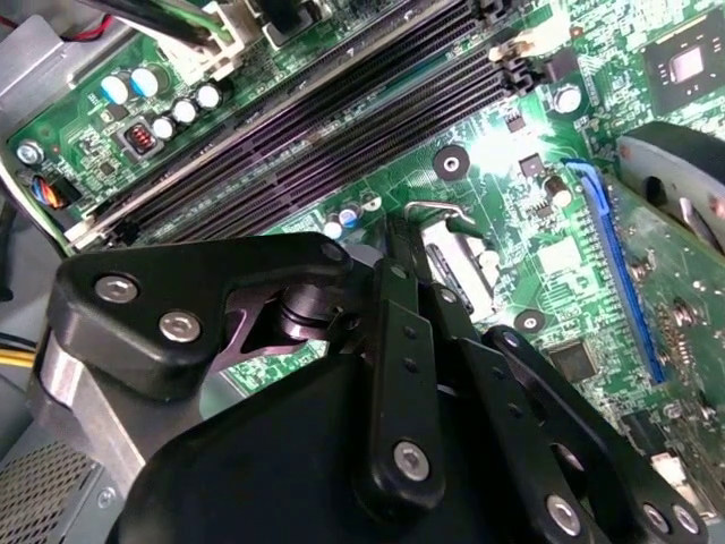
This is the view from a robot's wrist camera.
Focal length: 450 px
measured depth of the green motherboard @ (515,183):
151 millimetres
the spot at (58,432) camera range:
82 millimetres
measured depth of the spot at (154,401):
73 millimetres
z offset the spot at (372,155) from the spot at (44,381):
66 millimetres
farther of the spot at (100,110) and the spot at (664,180):
the spot at (100,110)
sensor-to-spot at (342,279) distance:
113 millimetres
